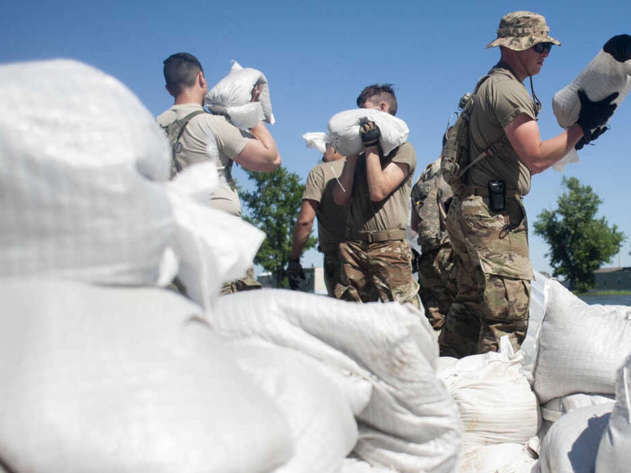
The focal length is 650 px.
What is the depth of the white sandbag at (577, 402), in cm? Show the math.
Endpoints: (543, 419), (611, 397)
Real size ≈ 20.4 cm
Apparent size = sqrt((611 - 543)^2 + (419 - 397)^2) = 71 px
Distance = focal length * real size / apparent size = 650 * 20.4 / 71 = 186.8 cm
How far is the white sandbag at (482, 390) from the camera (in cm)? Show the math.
Endpoints: (502, 338), (534, 436)
Real size ≈ 29.7 cm
Apparent size = sqrt((534 - 502)^2 + (436 - 338)^2) = 103 px
Distance = focal length * real size / apparent size = 650 * 29.7 / 103 = 187.4 cm
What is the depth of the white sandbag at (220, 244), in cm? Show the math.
Endpoints: (166, 185), (233, 281)
Real size ≈ 18.6 cm
Apparent size = sqrt((233 - 166)^2 + (281 - 185)^2) = 117 px
Distance = focal length * real size / apparent size = 650 * 18.6 / 117 = 103.3 cm
